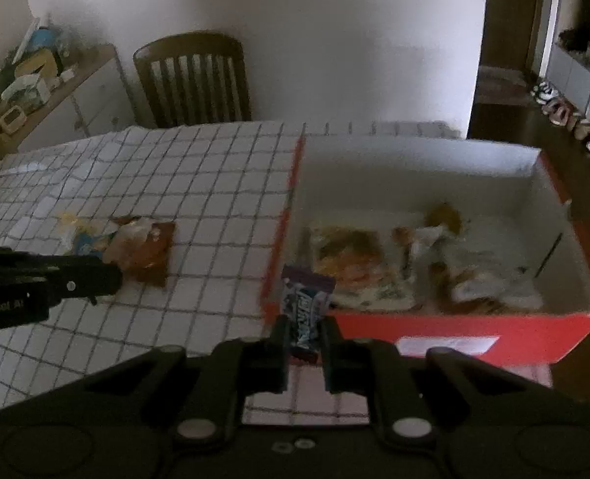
1. Camera distance of the box located at <486, 336> in inches? Tell me briefly.
Approximately 9.3 inches.
2. Estimate the real-world distance between the point at <212, 5> and the box located at <486, 336>. [inches] Tell me briefly.
Close to 46.1 inches.
3. the depth at the chair located at <194, 81> in inches? Tell me briefly.
It's 45.4 inches away.
4. Compare the depth of the point at <190, 63> and the point at <223, 320>; which is closer to the camera? Tell me briefly.
The point at <223, 320> is closer.
5. What is the depth value of the point at <521, 77> in inches? Tell me briefly.
89.4 inches, roughly.
6. From the viewpoint of this shot, is the point at <356, 220> under 7 inches away? (Y/N)
N.
